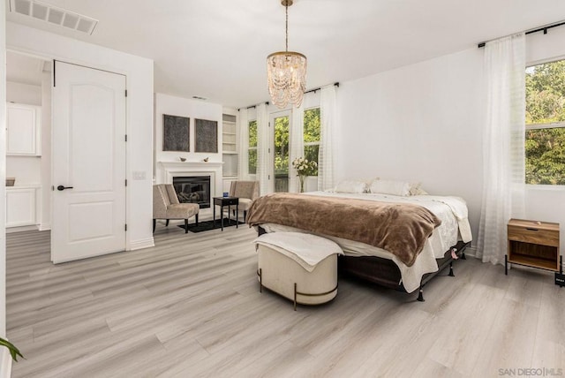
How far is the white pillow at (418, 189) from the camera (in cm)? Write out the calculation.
Opposite edges: (409, 193), (427, 193)
Real span: about 25.9 cm
Span in the image = 427 - 409 = 18 px
Focal length: about 280 px
Distance = focal length * real span / span in the image = 280 * 25.9 / 18 = 402.9 cm
